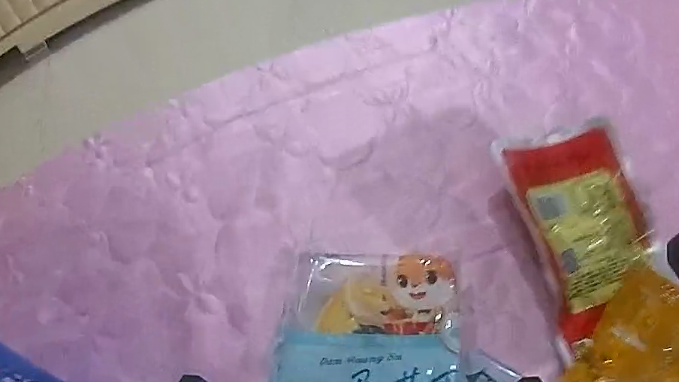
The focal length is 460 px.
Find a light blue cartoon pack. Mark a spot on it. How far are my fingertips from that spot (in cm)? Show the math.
Where the fingertips would meet: pixel (356, 375), depth ≈ 13.1 cm
Light blue cartoon pack: pixel (374, 339), depth ≈ 18.9 cm
Ahead = object depth − fingertip depth = 18.9 − 13.1 = 5.8 cm
Right of the fingertips ≈ 0.7 cm
Down from the fingertips ≈ 0.0 cm
Total distance = √(ahead² + right² + down²) = √(5.8² + 0.7² + 0.0²) = 5.8 cm
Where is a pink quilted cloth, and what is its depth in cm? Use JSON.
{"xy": [276, 174], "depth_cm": 27.0}
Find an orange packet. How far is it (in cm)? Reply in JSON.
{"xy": [644, 347], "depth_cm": 19.3}
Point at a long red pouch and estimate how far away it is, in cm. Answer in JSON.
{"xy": [577, 219], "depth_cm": 23.2}
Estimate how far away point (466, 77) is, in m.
0.29
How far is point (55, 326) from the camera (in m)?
0.24
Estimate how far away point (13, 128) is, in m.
0.98
